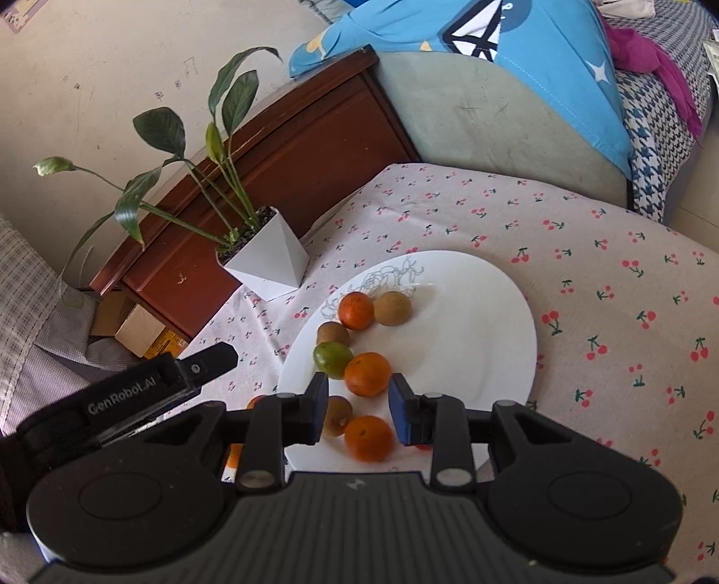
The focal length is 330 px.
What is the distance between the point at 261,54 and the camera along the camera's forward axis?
1.990 ft

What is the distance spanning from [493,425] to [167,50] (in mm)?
875

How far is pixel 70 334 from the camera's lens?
17.49 inches

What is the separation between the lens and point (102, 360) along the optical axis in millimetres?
471

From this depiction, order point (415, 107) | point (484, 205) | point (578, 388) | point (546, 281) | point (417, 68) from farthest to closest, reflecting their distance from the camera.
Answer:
point (415, 107), point (417, 68), point (484, 205), point (546, 281), point (578, 388)

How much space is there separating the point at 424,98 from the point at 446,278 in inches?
10.50

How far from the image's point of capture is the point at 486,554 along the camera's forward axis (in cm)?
3.6

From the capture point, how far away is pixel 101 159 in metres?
0.564

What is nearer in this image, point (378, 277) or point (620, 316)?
point (620, 316)

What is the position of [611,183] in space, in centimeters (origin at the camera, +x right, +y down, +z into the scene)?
(24.9, -11.5, 23.9)

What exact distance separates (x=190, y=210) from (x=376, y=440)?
1.121 ft

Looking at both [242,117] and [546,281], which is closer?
[546,281]

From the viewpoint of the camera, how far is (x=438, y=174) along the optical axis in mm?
372

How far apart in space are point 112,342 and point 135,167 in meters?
0.411

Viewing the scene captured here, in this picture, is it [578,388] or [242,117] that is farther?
[242,117]

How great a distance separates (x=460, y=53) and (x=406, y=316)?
0.265 m

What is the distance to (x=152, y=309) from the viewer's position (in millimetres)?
409

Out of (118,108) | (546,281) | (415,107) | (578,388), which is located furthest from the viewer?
(118,108)

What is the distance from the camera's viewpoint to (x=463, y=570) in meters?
0.034

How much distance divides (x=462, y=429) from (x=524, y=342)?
5.03 inches

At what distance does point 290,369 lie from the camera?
0.920 ft

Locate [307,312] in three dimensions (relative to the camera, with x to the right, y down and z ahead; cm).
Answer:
(-4.9, 1.0, 34.2)

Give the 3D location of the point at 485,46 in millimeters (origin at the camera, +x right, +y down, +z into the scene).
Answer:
(119, -234, 221)
